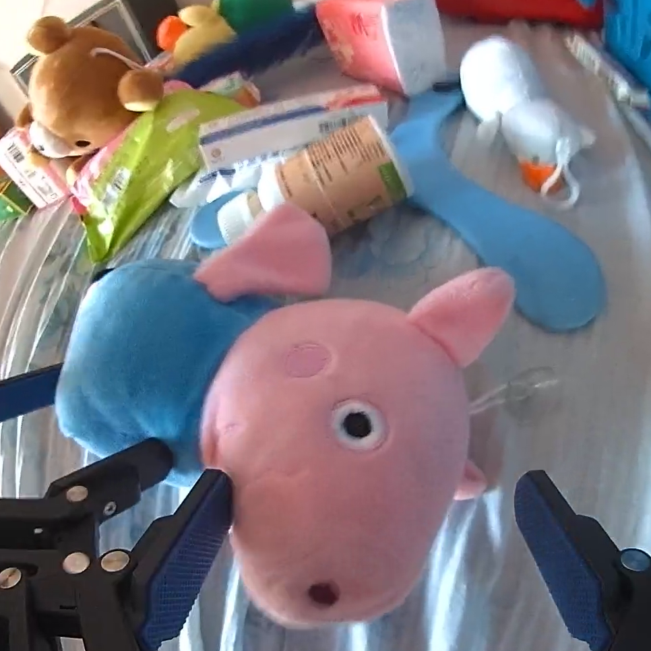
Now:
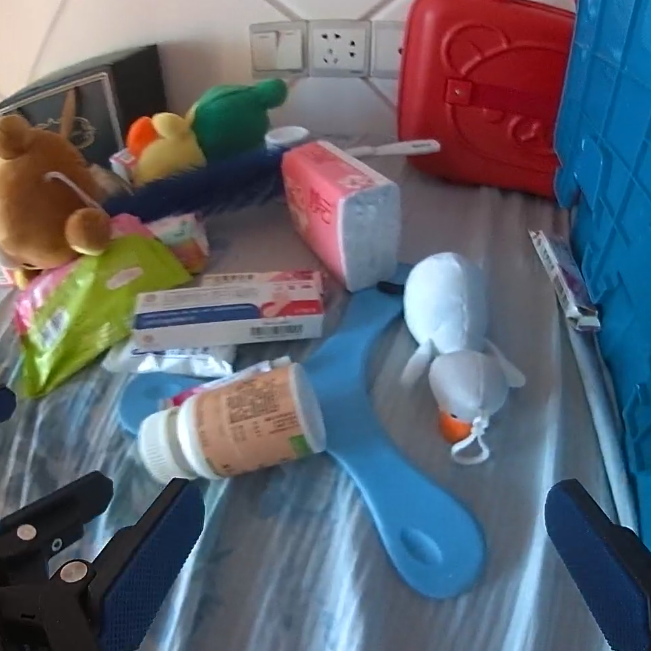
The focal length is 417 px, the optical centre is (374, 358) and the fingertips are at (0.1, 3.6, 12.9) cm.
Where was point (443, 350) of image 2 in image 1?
[510, 107]
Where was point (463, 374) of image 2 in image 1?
[535, 111]
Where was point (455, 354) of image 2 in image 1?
[522, 105]
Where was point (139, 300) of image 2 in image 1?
[202, 129]
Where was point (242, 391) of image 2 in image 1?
[323, 143]
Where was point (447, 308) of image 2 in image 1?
[504, 79]
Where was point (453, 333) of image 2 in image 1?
[515, 95]
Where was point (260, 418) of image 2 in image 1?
[345, 154]
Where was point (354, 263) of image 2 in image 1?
[406, 67]
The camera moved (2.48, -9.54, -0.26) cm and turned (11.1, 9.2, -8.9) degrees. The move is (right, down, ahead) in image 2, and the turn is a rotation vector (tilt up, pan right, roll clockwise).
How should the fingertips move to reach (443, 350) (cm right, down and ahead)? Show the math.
Match in image 1: (510, 107)
Lens distortion: too large to triangulate
Depth by eye ≈ 27.3 cm
Right of the camera = (x - centre x) * depth / focal length = (443 - 374) * 27.3 / 417 = 4.5 cm
Down from the camera = (y - centre y) * depth / focal length = (350 - 358) * 27.3 / 417 = -0.5 cm
Offset = (right, down, depth) - fingertips = (4.5, -0.5, 27.3) - (0.1, 3.6, 12.9) = (4.4, -4.1, 14.4) cm
Between the fingers? no
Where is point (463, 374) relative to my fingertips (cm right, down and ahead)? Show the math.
Match in image 1: (535, 111)
Lens distortion: too large to triangulate
Depth by eye ≈ 23.8 cm
Right of the camera = (x - centre x) * depth / focal length = (463 - 374) * 23.8 / 417 = 5.1 cm
Down from the camera = (y - centre y) * depth / focal length = (374 - 358) * 23.8 / 417 = 0.9 cm
Offset = (right, down, depth) - fingertips = (5.1, 0.9, 23.8) - (0.1, 3.6, 12.9) = (5.0, -2.7, 10.9) cm
Between the fingers? no
